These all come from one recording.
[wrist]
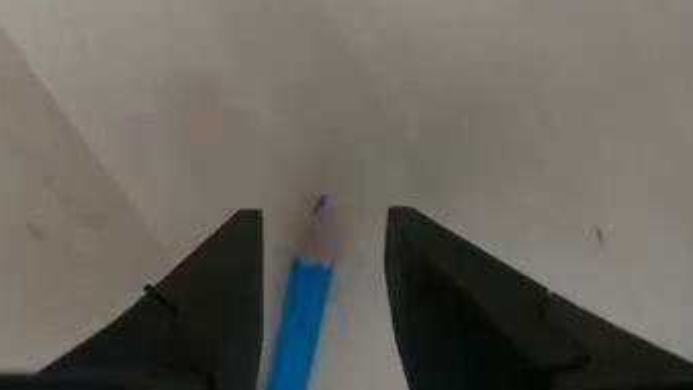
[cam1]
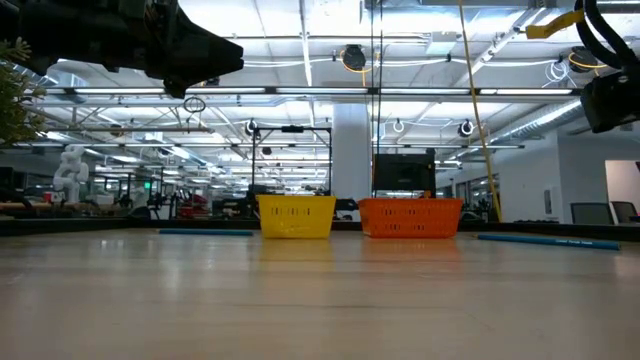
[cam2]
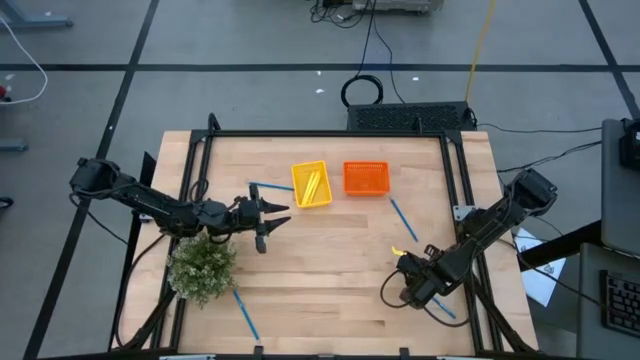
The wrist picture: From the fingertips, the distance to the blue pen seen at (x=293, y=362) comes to 0.028 meters.
